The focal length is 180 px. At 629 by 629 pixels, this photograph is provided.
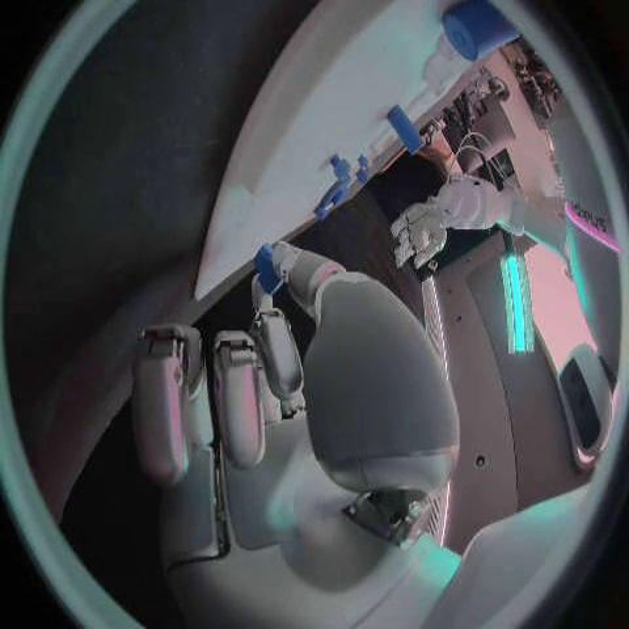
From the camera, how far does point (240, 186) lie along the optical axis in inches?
3.24

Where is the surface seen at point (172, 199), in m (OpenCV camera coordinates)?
(-0.061, -0.041, 0.059)

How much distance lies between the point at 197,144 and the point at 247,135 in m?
0.022

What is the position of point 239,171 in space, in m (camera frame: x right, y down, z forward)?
(-0.034, -0.055, 0.071)

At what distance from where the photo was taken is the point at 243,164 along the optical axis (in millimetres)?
69

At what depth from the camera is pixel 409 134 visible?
0.106m

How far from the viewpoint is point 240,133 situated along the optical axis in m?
0.060

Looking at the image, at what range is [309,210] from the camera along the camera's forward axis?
0.257m

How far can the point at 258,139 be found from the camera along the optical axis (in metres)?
0.061

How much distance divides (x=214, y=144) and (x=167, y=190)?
0.083 ft

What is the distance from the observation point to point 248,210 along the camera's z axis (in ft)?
0.361

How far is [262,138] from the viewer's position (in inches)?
2.38

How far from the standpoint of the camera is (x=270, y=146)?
63 mm

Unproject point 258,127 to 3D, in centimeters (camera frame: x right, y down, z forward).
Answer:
(-2.2, -6.3, 5.7)
